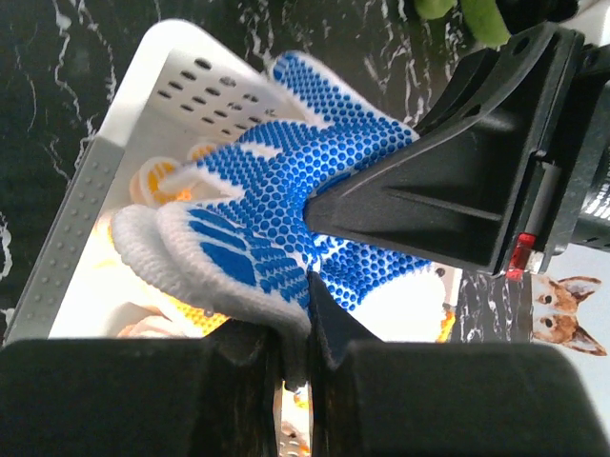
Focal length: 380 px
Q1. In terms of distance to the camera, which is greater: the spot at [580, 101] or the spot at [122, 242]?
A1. The spot at [580, 101].

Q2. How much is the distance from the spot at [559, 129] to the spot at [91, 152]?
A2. They're about 7.2 inches apart.

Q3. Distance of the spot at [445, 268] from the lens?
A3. 13.0 inches from the camera.

